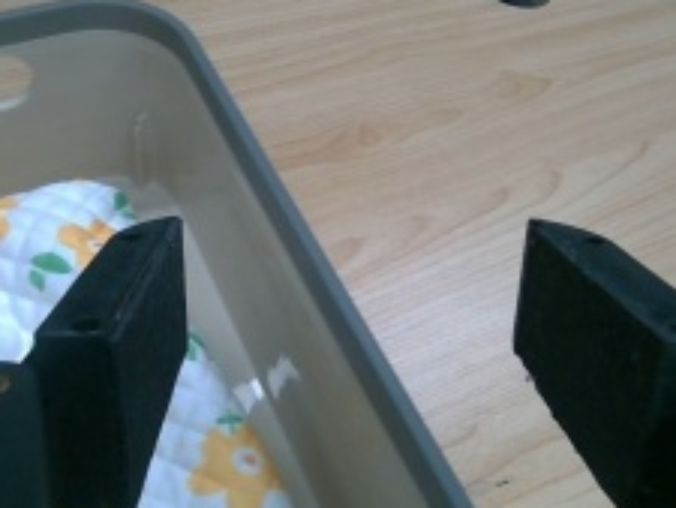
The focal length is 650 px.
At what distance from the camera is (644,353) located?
75 millimetres

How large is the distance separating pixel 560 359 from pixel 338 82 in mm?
289

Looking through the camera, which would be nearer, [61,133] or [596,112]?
[61,133]

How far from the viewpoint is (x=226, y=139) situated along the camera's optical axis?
0.210m

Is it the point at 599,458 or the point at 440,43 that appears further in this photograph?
the point at 440,43

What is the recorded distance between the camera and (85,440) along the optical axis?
0.236 feet

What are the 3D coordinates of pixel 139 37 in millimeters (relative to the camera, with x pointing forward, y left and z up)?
(236, 74, 81)

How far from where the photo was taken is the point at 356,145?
1.088ft

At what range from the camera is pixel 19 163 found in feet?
0.839

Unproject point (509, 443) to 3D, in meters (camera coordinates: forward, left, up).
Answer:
(0.250, -0.063, -0.070)

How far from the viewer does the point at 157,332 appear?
8.5 cm

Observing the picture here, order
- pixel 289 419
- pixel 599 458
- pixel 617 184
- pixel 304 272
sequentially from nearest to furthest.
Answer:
pixel 599 458 → pixel 304 272 → pixel 289 419 → pixel 617 184

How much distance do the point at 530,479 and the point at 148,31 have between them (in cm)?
21.5

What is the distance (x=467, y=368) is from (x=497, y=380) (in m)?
0.012

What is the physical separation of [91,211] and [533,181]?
0.706 ft

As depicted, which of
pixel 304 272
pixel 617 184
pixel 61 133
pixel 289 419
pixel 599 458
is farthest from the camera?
pixel 617 184

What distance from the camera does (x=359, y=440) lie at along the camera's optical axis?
17.7cm

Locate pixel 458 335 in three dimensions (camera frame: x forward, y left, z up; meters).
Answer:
(0.275, -0.049, -0.033)

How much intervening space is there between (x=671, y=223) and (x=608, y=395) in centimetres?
28.2

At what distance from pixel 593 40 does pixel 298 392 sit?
1.065 feet

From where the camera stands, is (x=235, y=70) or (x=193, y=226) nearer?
(x=193, y=226)

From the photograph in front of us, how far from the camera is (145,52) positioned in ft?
0.787

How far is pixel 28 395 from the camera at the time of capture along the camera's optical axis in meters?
0.064
